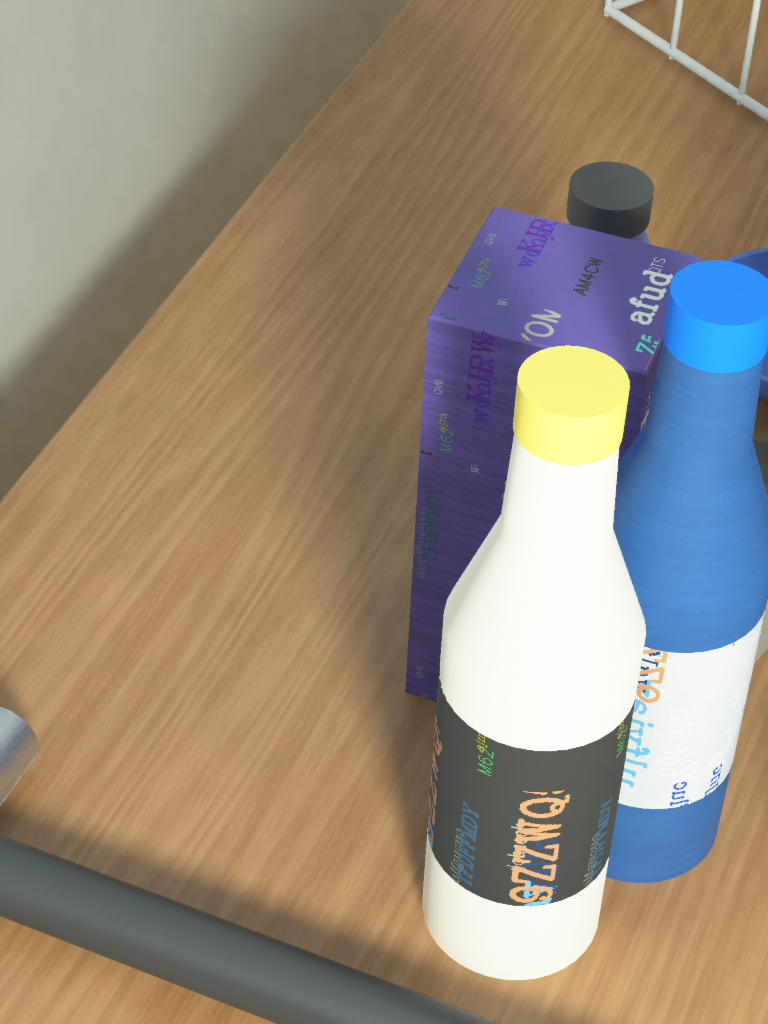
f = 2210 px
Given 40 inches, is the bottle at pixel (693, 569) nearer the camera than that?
Yes
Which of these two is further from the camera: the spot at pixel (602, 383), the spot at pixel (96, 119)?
The spot at pixel (96, 119)
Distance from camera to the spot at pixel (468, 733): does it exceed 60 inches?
No
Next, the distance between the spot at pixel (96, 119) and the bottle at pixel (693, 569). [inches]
Approx. 19.7 inches
